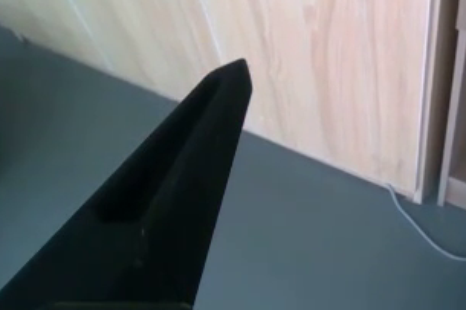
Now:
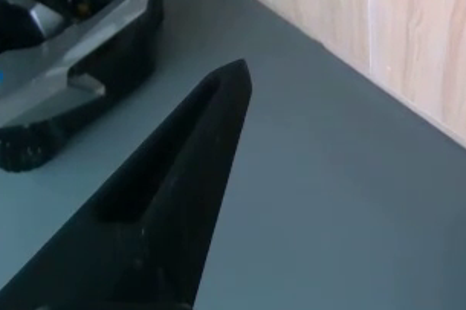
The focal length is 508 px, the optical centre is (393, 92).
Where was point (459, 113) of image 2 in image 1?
[347, 149]
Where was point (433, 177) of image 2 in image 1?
[337, 221]
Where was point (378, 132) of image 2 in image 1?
[268, 187]
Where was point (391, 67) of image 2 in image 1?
[265, 117]
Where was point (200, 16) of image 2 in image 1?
[30, 104]
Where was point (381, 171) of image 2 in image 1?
[280, 231]
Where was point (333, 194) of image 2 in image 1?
[233, 272]
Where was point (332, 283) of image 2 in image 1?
out of view
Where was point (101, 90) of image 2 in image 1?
out of view
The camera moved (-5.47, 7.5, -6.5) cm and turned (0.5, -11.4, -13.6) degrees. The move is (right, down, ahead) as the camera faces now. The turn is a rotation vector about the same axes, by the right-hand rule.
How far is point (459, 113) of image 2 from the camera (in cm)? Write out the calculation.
Match in image 1: (347, 149)
Lens distortion: small
Without the rotation = (347, 149) rotated by (-0.5, 11.4, 13.6) degrees = (435, 153)
Disparity in y = 153 − 113 = 40 px
Pixels from centre = 153 − 92 = 61 px
Depth = (focal length × move down − pixels from centre × move ahead) / disparity = (508 × 7.5 − 61 × (-6.5)) / 40 = (3810 − (-396.5)) / 40 = 4206.5 / 40 = 105.2 cm
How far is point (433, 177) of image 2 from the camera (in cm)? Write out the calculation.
Match in image 1: (337, 221)
Lens distortion: small
Without the rotation = (337, 221) rotated by (-0.5, 11.4, 13.6) degrees = (408, 220)
Disparity in y = 220 − 177 = 43 px
Pixels from centre = 220 − 92 = 128 px
Depth = (focal length × move down − pixels from centre × move ahead) / disparity = (508 × 7.5 − 128 × (-6.5)) / 43 = (3810 − (-832)) / 43 = 4642 / 43 = 108.0 cm
